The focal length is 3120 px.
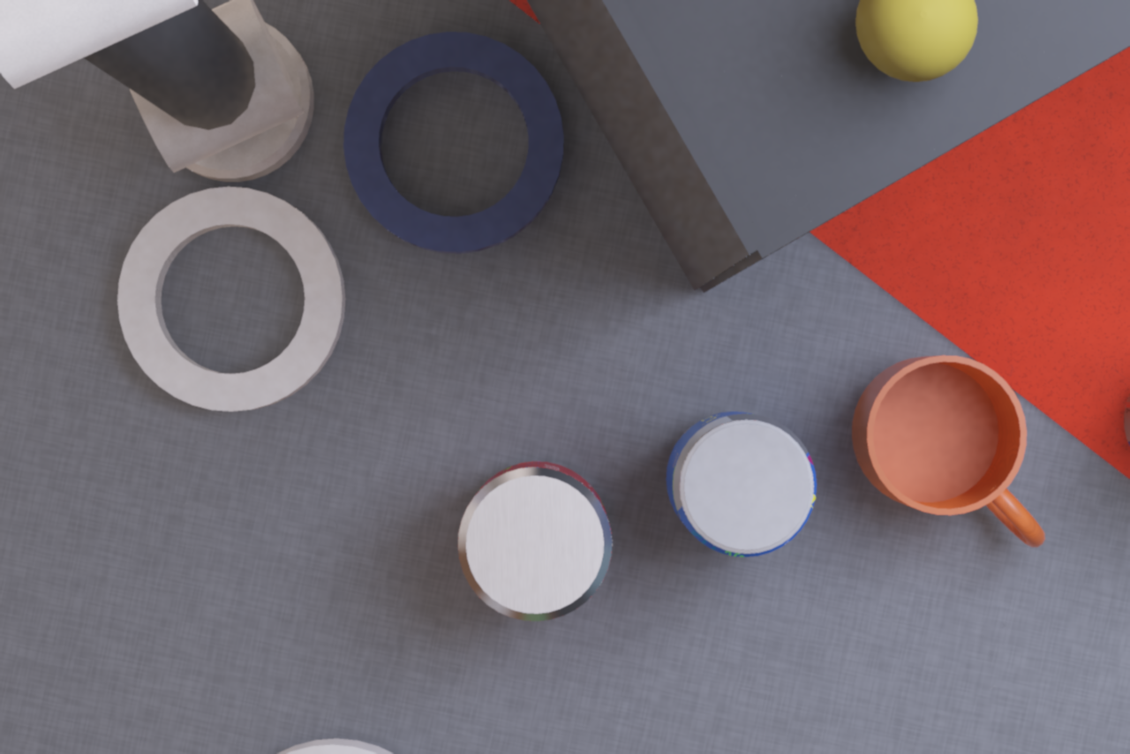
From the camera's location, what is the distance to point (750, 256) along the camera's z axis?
3.846 ft

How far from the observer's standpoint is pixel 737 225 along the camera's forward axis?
1.125 m

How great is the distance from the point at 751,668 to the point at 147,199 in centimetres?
39.3

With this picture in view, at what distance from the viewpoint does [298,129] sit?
1.572 metres

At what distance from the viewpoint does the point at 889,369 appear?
1582 mm

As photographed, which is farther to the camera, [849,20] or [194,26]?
[194,26]

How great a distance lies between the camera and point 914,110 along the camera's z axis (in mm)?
1126

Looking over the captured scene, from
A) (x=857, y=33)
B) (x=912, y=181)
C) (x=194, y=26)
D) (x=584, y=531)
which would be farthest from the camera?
(x=912, y=181)

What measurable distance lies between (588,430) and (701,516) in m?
0.143

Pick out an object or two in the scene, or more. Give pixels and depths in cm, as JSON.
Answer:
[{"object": "ball", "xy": [916, 35], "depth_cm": 108.4}, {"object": "jar", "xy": [742, 483], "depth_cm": 147.8}]

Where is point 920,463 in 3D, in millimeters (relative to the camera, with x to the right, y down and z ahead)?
(182, 45, 1600)

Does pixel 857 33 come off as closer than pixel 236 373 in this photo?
Yes

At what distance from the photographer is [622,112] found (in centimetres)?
136.3

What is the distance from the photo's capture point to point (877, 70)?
1126 millimetres

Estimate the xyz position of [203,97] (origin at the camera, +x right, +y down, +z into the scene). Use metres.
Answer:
(-0.157, -0.121, 1.357)

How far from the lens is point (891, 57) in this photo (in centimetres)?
109.2

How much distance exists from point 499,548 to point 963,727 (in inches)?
10.97

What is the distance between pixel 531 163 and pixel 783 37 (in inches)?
18.29
